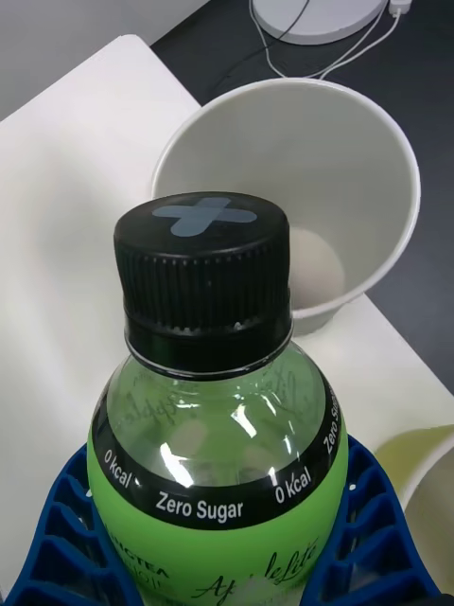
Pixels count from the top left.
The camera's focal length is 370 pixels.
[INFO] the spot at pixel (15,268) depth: 59.6 cm.
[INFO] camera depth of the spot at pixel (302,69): 147.7 cm.
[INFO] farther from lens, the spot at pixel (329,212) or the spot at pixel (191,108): The spot at pixel (191,108).
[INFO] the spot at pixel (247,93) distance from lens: 31.8 cm.
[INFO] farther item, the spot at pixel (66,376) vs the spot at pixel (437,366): The spot at pixel (437,366).
